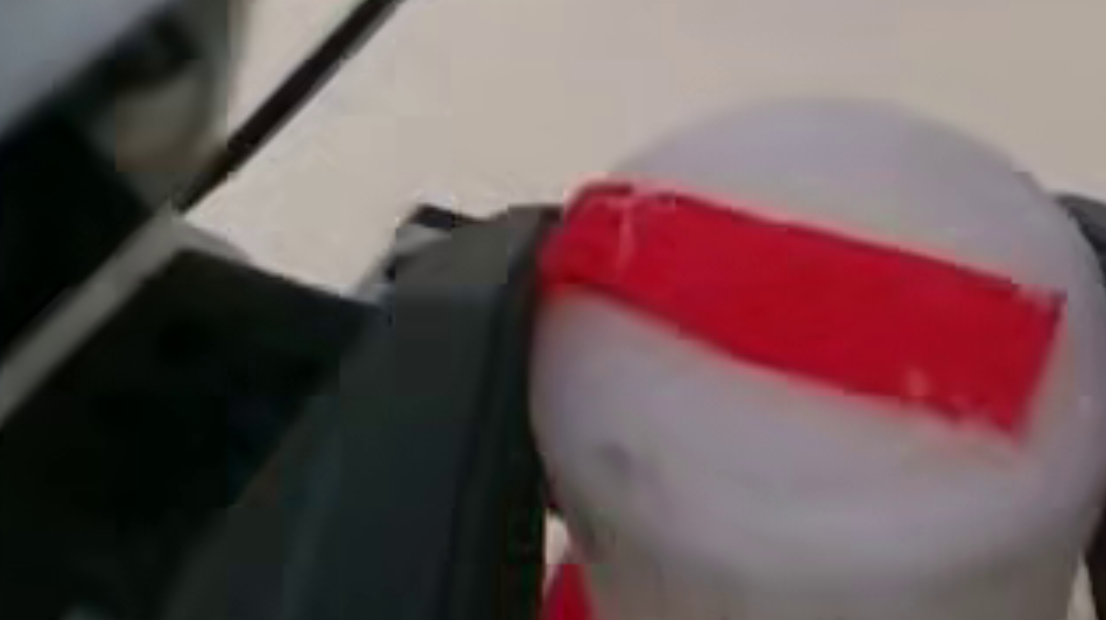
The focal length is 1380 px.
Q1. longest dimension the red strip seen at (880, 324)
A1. 3.1 centimetres

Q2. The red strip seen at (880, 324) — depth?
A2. 7.9 centimetres

